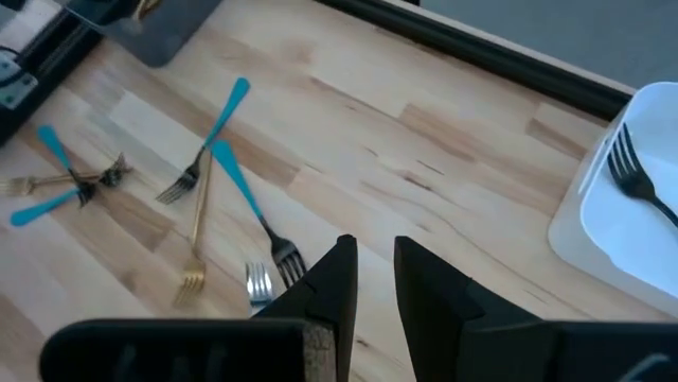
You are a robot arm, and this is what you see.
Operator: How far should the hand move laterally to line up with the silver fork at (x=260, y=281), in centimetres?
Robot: Left 9.4 centimetres.
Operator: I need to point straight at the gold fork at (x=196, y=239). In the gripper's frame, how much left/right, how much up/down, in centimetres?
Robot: Left 16.8 centimetres / down 11.8 centimetres.
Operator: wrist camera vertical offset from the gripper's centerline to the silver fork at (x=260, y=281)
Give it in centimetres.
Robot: Down 14.4 centimetres.
